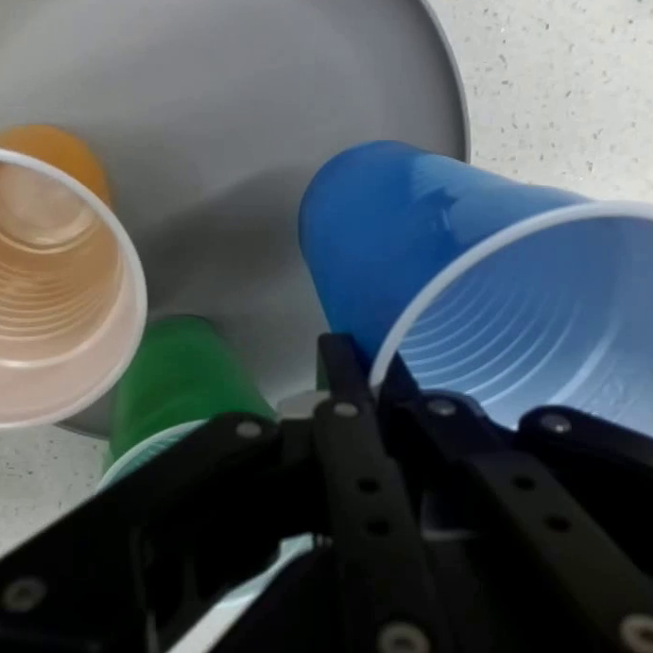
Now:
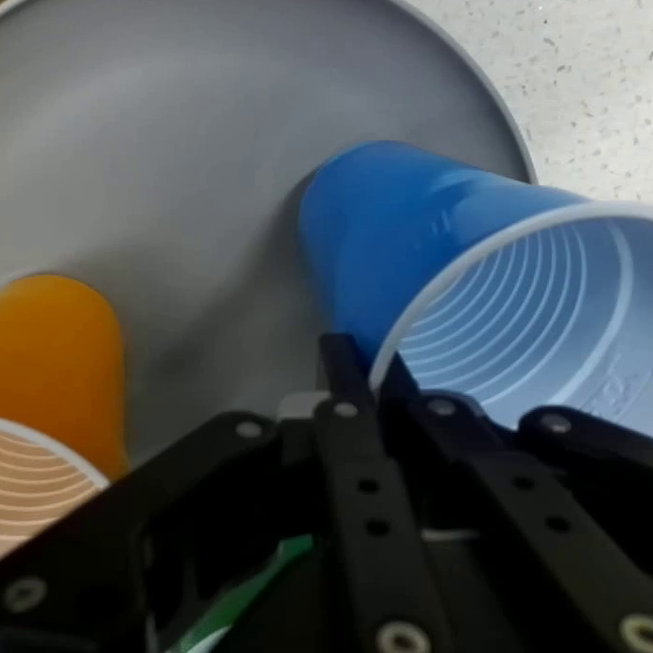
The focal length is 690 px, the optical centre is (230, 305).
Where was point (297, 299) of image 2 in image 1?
[263, 217]
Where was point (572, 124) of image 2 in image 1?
[503, 129]
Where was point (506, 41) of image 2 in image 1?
[473, 48]
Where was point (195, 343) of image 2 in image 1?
[168, 236]
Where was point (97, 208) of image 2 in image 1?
[121, 90]
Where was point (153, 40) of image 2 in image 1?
out of view
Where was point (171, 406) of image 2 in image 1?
hidden
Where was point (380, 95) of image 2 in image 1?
[374, 62]
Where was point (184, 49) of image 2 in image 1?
out of view
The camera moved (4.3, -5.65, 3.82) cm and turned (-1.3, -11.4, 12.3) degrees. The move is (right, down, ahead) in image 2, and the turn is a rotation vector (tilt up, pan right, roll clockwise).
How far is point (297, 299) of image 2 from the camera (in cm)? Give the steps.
Same point in image 1: (263, 217)
Lens distortion: small
Corrected for the turn = (263, 217) rotated by (1.3, 11.4, -12.3) degrees = (381, 178)
Shift in y = 178 − 299 = -121 px
Pixels from centre = 178 − 305 = -127 px
Depth = (focal length × move down − pixels from centre × move ahead) ÷ shift = (690 × (-5.65) − (-127) × 3.82) ÷ (-121) = (-3898.5 − (-485.14)) ÷ (-121) = -3413.36 ÷ (-121) = 28.2 cm
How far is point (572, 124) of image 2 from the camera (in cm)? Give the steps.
Same point in image 1: (503, 129)
Lens distortion: small
Corrected for the turn = (503, 129) rotated by (1.3, 11.4, -12.3) degrees = (627, 17)
Shift in y = 17 − 124 = -107 px
Pixels from centre = 17 − 305 = -288 px
Depth = (focal length × move down − pixels from centre × move ahead) ÷ shift = (690 × (-5.65) − (-288) × 3.82) ÷ (-107) = (-3898.5 − (-1100.16)) ÷ (-107) = -2798.34 ÷ (-107) = 26.2 cm
